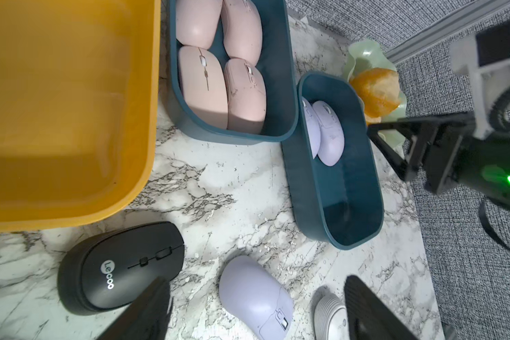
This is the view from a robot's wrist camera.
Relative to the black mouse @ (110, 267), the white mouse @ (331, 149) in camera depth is farther.
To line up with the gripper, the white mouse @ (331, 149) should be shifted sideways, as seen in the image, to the left.
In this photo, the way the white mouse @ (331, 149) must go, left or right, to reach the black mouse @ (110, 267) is left.
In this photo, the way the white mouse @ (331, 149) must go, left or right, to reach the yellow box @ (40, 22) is left.
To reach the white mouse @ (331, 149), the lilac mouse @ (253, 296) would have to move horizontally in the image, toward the right.
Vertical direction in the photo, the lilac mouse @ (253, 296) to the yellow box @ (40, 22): up.
